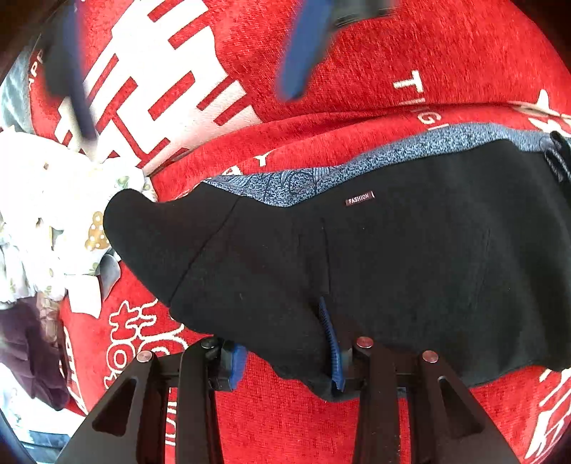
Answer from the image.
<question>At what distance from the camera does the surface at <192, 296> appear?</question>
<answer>0.073 m</answer>
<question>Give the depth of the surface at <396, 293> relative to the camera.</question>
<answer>0.115 m</answer>
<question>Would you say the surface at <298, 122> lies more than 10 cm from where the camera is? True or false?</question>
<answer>True</answer>
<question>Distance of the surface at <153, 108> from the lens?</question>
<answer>0.217 m</answer>
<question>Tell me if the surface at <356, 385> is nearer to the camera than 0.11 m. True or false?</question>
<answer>True</answer>
